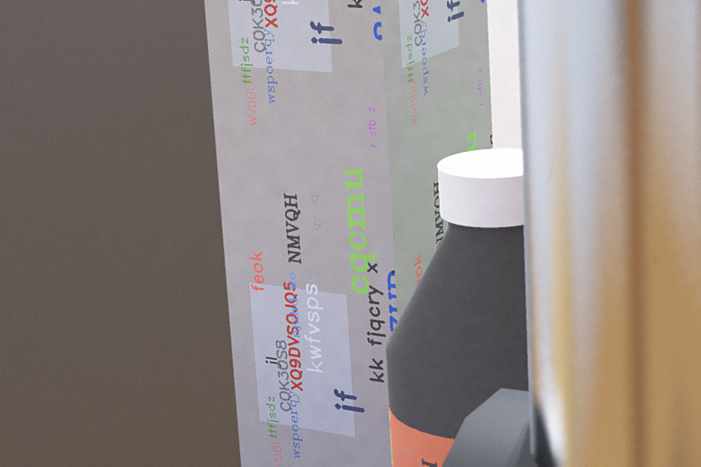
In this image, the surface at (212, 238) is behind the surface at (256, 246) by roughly 162.9 cm.
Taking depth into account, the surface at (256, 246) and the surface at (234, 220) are 1.1 cm apart.
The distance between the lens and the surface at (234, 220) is 65.4 cm.
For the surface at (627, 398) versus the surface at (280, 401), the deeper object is the surface at (280, 401).
